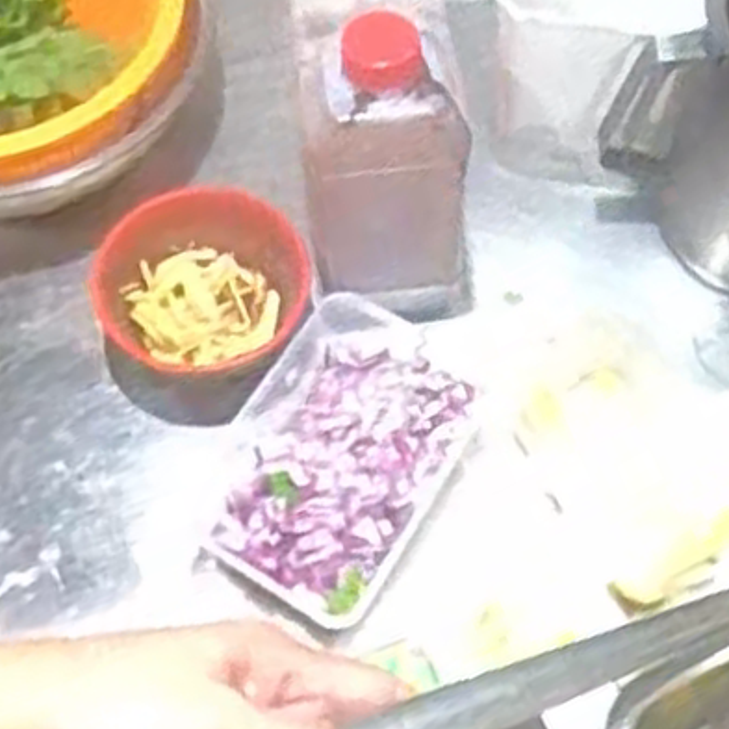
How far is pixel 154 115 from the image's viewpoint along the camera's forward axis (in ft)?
2.561

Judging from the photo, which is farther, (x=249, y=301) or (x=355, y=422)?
(x=249, y=301)

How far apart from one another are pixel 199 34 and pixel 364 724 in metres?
0.518

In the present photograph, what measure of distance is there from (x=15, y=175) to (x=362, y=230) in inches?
8.41

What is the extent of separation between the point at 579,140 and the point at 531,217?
0.070 meters

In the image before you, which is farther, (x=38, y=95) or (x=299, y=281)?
(x=38, y=95)

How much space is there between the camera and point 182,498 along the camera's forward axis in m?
0.715

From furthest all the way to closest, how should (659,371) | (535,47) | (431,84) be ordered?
(659,371)
(535,47)
(431,84)

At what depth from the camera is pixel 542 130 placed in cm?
76.1

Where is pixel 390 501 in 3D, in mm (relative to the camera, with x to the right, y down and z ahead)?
(14, 74, 671)

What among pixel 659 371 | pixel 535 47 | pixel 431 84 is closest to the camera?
pixel 431 84

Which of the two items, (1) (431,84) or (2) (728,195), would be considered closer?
(1) (431,84)

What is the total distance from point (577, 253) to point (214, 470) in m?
0.282

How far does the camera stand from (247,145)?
867mm

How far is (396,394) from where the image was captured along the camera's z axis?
70.4cm

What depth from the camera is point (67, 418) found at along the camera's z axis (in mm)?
751

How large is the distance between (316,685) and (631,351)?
0.437 meters

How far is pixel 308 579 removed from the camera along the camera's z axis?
0.657 m

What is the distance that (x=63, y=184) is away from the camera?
2.478 feet

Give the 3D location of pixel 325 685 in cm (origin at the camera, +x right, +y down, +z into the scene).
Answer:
(-1.2, 10.1, 39.3)

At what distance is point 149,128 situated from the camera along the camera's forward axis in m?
0.784

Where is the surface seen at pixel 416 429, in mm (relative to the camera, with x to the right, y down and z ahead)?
(29, 36, 688)

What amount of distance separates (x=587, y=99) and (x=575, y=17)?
64 millimetres
